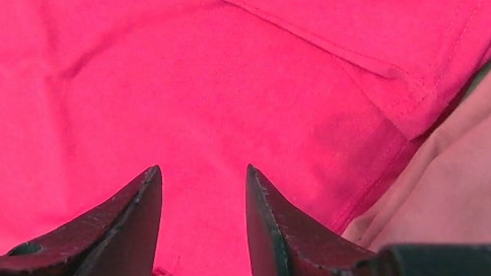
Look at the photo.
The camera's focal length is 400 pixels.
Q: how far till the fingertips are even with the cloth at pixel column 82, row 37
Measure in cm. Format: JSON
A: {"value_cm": 13}
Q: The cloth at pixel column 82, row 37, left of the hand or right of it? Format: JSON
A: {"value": "left"}
